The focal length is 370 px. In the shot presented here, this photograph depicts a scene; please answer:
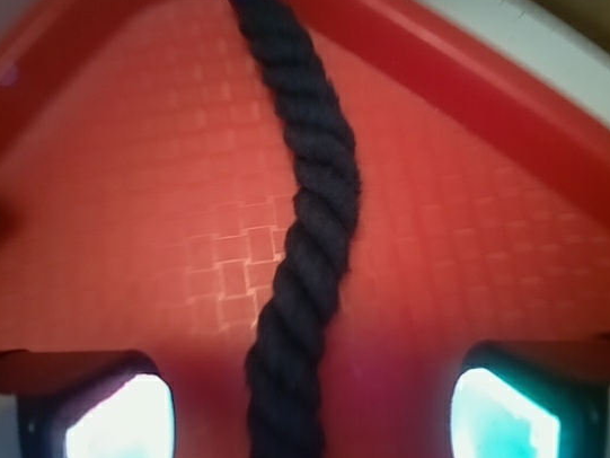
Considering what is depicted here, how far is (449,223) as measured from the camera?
0.353 feet

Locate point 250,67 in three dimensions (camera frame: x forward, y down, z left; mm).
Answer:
(116, -50, 17)

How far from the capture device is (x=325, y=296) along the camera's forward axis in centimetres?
9.6

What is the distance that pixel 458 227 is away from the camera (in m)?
0.108

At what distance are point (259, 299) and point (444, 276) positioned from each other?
5.2 centimetres

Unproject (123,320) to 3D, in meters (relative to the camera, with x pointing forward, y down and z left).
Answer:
(0.099, 0.025, 0.050)

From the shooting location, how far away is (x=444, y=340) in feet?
0.329

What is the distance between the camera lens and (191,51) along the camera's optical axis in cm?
11.6

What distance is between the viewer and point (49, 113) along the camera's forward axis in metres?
0.110

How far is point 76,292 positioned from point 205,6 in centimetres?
9.8

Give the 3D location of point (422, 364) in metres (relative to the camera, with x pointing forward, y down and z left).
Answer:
(0.099, 0.037, -0.032)

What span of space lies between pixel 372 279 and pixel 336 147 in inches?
1.50

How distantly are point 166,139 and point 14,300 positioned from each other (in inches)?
2.50

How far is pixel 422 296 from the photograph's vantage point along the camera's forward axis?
4.05 inches

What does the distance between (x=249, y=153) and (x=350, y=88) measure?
38 millimetres

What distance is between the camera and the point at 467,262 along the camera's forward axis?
10.5 centimetres

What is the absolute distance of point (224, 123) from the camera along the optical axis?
0.112m
